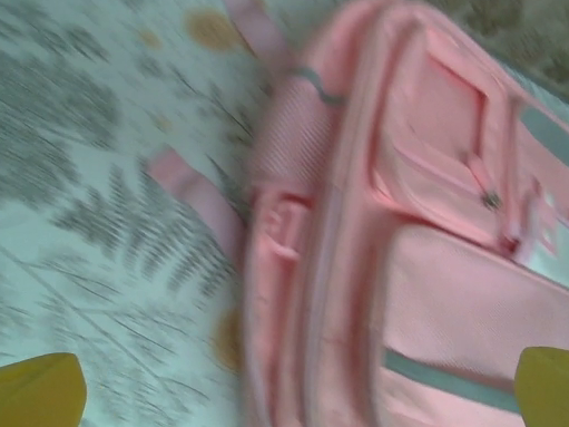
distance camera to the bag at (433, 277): 0.25 metres
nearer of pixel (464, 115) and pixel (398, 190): Pixel (398, 190)
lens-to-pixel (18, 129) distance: 0.26 metres
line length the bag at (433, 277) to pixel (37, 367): 0.22 metres
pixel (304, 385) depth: 0.23 metres
